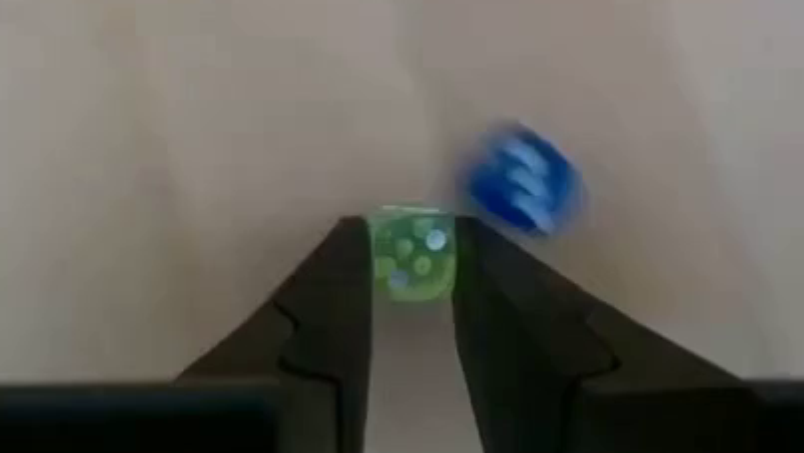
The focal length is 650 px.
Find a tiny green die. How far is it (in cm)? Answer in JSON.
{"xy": [413, 256], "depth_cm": 10.4}
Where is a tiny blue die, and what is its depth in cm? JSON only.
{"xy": [523, 176], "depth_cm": 10.8}
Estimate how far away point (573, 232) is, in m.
0.115
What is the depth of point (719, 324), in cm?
11.5
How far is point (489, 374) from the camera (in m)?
0.084
